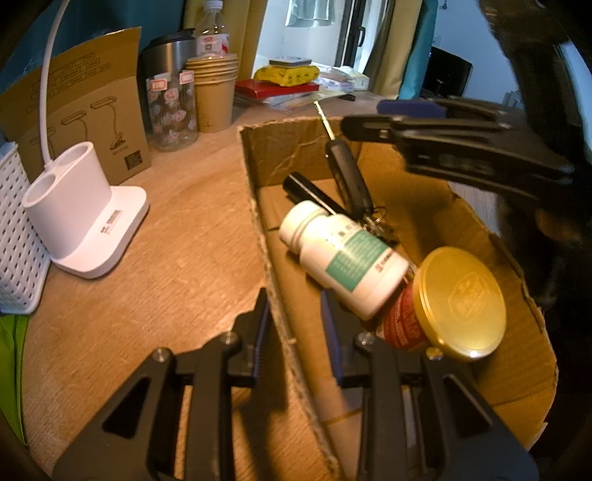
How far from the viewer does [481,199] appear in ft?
0.864

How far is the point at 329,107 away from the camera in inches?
16.11

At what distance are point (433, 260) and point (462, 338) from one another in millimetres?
37

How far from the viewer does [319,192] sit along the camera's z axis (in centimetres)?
17.8

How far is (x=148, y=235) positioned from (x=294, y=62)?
1.348 ft

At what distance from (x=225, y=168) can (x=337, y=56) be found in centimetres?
112.4

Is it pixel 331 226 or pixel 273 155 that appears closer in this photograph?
pixel 331 226

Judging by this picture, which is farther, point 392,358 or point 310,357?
point 310,357

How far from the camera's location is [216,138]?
11.08 inches

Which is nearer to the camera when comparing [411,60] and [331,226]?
[331,226]

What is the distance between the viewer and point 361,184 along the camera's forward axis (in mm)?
152

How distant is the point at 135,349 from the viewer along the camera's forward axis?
0.102m

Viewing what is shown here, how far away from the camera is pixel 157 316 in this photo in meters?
0.120

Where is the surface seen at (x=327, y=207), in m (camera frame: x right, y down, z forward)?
(0.025, -0.024, 0.169)

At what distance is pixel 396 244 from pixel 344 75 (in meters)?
0.532

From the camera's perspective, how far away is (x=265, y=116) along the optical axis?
1.133ft

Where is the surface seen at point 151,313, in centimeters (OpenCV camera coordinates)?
(-9.2, 4.8, 12.0)
